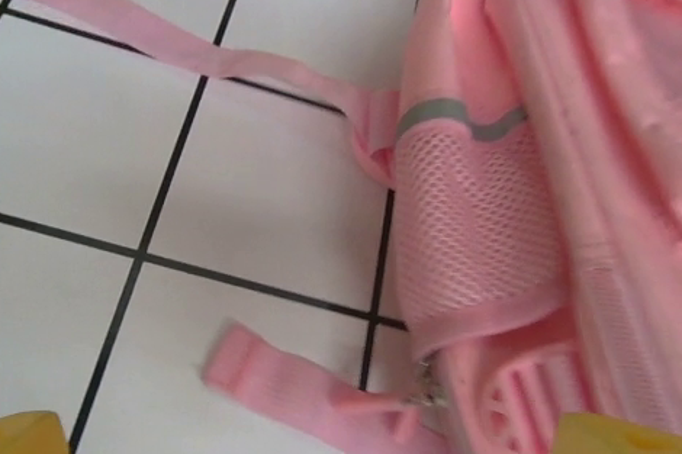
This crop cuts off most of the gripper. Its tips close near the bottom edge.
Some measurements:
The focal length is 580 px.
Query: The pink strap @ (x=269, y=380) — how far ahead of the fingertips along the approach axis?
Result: 10.5 cm
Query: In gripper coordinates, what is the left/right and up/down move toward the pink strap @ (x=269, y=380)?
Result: left 1.4 cm, down 7.9 cm
